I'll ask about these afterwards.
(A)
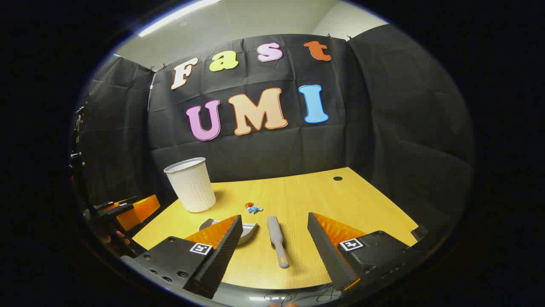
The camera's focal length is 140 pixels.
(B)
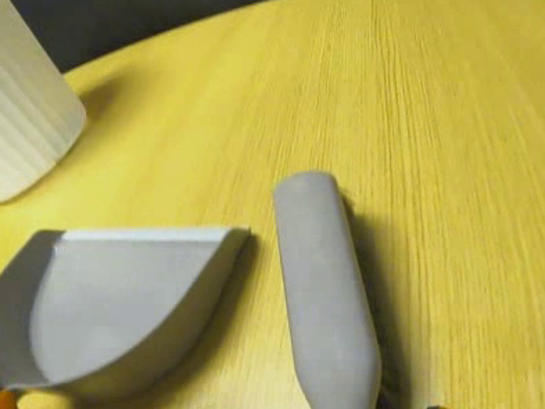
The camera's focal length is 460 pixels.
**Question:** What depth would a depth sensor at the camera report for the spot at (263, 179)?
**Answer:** 0.317 m

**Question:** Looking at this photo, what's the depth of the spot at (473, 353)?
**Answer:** 0.179 m

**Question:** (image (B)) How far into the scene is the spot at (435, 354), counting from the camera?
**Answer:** 0.186 m

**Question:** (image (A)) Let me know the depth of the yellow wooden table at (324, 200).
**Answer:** 0.596 m

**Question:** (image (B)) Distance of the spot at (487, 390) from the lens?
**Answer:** 0.164 m

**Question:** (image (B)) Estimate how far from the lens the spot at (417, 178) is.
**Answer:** 0.267 m

